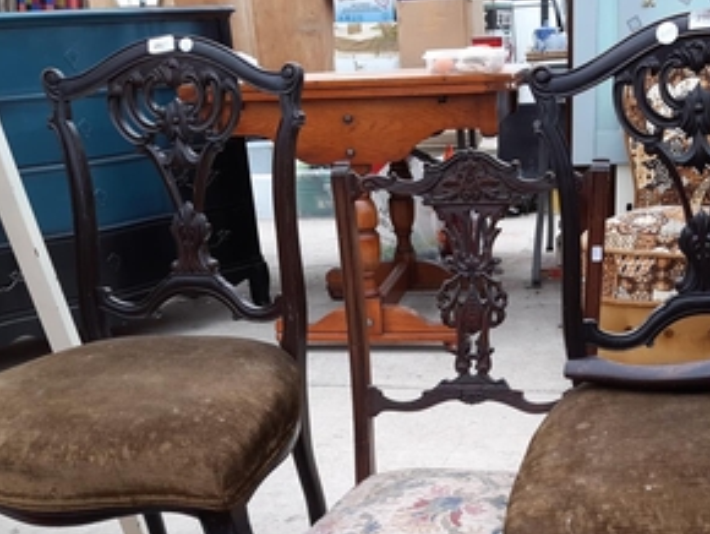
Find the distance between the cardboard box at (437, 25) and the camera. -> Around 3.17 m.
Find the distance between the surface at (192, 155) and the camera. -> Around 1.71 m.
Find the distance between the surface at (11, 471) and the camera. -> Around 1.45 m.
